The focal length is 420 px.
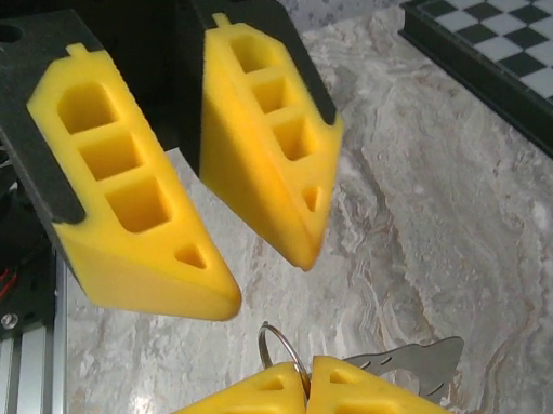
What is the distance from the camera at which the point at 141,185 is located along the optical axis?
0.09 metres

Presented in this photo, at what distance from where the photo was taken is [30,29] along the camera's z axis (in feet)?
0.31

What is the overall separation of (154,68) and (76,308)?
341 millimetres

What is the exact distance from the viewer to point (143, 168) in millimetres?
89

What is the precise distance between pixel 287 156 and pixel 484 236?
327 millimetres

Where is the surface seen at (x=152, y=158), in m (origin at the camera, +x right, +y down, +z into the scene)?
(-0.026, -0.010, 0.091)

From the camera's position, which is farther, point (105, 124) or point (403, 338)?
point (403, 338)

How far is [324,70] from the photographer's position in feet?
1.93

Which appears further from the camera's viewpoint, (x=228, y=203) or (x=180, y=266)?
(x=228, y=203)

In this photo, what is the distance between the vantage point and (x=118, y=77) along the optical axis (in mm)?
94

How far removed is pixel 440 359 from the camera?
316 mm

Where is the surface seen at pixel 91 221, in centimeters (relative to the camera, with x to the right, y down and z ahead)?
(-3.5, 0.3, 8.3)

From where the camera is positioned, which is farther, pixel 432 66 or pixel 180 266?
pixel 432 66

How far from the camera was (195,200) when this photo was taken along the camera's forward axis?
0.47 m

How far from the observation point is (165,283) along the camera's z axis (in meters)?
0.09

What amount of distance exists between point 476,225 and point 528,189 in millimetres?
71

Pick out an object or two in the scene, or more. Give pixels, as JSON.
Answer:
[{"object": "keyring", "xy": [267, 334]}]

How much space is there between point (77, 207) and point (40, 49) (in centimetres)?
3.6
